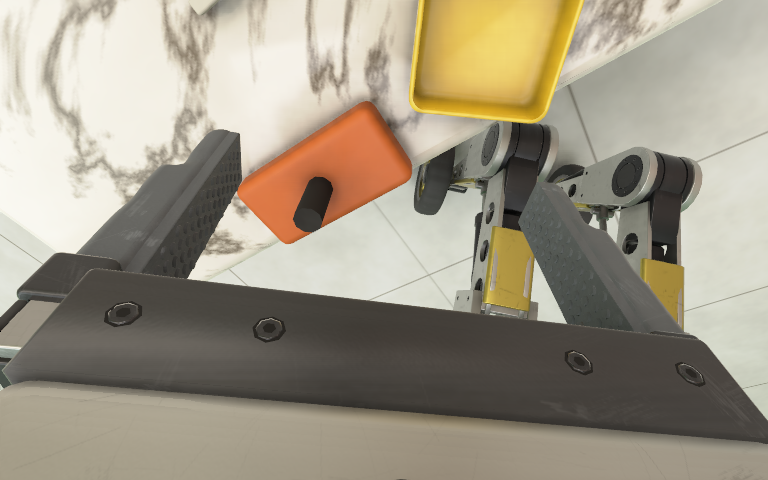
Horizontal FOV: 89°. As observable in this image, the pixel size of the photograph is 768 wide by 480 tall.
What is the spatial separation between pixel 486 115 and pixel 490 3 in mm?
66

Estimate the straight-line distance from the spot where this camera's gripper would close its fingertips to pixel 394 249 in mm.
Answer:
1158

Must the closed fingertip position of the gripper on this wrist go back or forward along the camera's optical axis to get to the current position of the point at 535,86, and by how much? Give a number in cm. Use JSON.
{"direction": "forward", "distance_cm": 11.6}

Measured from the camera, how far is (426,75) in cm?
26.8

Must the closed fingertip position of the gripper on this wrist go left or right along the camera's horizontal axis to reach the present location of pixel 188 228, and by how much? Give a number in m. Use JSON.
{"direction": "left", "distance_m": 0.053}

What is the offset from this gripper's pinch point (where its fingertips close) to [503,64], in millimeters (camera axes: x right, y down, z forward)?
(77, -94, 110)

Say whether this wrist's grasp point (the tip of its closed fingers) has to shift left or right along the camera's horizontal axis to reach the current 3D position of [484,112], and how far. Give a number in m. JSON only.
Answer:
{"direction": "right", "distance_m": 0.064}

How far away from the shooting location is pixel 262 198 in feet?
1.006

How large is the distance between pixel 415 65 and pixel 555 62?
0.086 meters

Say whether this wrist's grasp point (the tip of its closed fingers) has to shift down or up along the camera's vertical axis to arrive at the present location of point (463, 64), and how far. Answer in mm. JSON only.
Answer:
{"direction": "up", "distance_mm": 95}

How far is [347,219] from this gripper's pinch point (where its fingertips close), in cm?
110.3

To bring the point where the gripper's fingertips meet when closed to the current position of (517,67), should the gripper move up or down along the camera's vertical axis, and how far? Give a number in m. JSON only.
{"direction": "up", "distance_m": 0.092}

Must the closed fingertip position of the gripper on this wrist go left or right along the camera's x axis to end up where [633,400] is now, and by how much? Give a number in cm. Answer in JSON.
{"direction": "right", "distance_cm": 3.6}

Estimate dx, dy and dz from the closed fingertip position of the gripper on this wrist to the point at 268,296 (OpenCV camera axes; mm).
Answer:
(-21, 32, -87)

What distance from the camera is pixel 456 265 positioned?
1.332 m

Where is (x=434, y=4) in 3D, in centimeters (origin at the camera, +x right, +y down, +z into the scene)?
(3.1, -14.6, 24.3)

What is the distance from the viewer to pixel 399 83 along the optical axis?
275mm

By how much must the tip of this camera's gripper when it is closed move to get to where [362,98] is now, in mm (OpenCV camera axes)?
(-18, -79, 132)

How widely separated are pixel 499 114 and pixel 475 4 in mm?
67

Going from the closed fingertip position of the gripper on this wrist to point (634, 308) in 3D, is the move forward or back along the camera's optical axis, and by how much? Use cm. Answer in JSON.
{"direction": "back", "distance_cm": 5.2}
